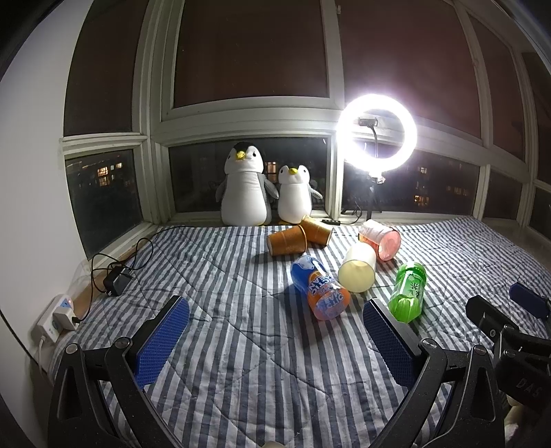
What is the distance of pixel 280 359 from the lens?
0.262m

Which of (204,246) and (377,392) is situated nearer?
(377,392)

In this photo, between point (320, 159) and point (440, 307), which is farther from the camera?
point (320, 159)

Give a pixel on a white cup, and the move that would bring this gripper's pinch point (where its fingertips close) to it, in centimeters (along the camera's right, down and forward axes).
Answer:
(357, 269), offset (15.5, 3.1, 25.0)

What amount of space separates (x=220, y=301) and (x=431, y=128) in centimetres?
97.5

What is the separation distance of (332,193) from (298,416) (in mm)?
742

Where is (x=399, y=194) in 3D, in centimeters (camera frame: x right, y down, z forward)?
(54.6, -17.6, 81.8)

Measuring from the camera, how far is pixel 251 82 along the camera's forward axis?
0.626 metres

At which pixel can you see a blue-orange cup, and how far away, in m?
(320, 291), 0.321 m

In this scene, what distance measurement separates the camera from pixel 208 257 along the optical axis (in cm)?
53.3

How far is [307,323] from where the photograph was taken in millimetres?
327

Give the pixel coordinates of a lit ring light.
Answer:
(377,132)

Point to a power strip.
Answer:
(57, 316)

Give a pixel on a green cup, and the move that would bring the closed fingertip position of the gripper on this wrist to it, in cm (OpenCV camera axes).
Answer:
(407,291), offset (22.2, 6.2, 16.8)

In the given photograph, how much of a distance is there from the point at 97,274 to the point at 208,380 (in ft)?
1.480

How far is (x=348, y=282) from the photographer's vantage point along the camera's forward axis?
0.396m

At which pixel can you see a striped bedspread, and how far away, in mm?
[240, 344], 287 mm

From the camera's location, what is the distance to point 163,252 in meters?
0.554

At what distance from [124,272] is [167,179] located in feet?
1.696

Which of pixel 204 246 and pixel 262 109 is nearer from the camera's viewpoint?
pixel 204 246

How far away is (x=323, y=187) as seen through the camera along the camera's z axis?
82.2 centimetres

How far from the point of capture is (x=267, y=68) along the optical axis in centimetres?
60.2

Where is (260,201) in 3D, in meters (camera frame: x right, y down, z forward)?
(-0.053, -0.113, 0.708)
